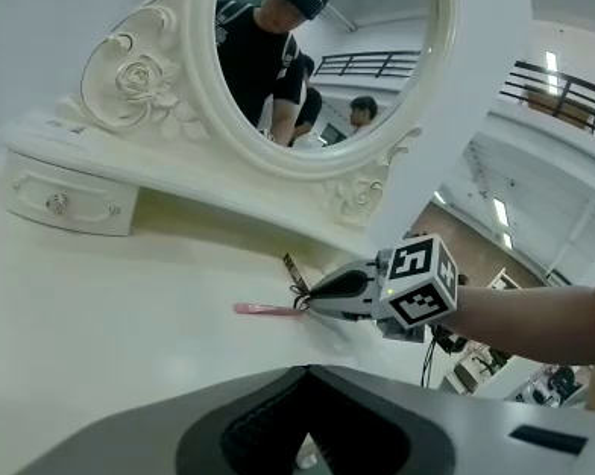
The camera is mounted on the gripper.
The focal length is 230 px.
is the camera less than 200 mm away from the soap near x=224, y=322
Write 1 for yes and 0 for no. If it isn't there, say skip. skip
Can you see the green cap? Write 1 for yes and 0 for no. 0
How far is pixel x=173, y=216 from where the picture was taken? Around 382 mm.
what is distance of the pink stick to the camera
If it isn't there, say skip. It's about 293 mm away.
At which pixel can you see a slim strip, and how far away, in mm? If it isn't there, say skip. x=292, y=272, 430 mm
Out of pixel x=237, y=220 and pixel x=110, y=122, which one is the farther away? Pixel x=237, y=220, I'd say.
